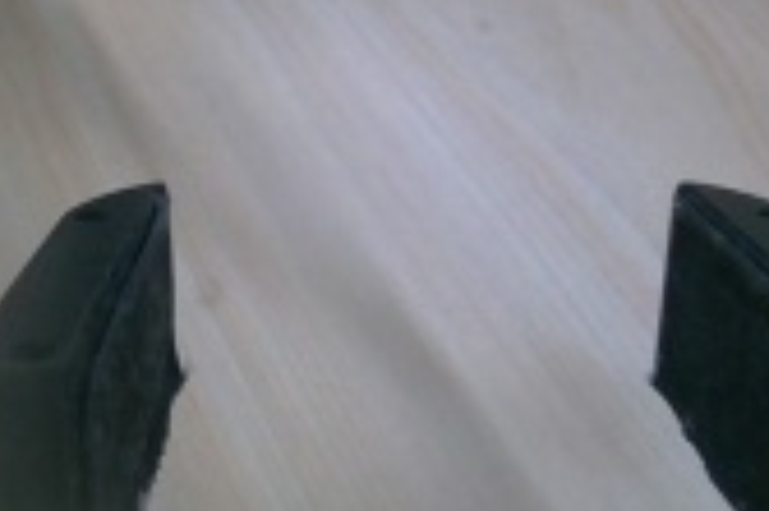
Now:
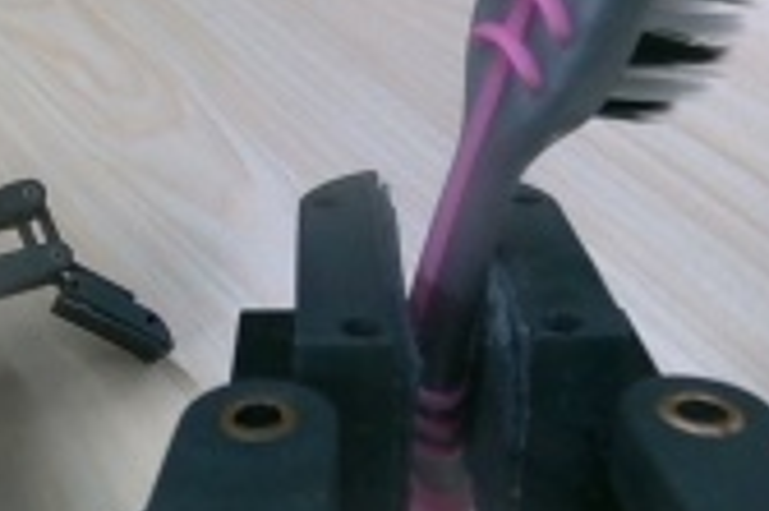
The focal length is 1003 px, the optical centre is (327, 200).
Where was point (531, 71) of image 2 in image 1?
moved
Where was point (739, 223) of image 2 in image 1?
out of view
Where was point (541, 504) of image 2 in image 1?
on the gripper
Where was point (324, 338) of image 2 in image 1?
on the gripper
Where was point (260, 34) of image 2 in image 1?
out of view
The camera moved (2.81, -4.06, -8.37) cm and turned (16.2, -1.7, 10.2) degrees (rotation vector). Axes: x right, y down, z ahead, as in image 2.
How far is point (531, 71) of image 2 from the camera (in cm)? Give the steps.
Match in image 1: it moved, so can't triangulate
Depth ≈ 8.1 cm
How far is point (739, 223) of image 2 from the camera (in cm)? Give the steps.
Match in image 1: out of view, so can't triangulate
Depth ≈ 30.9 cm
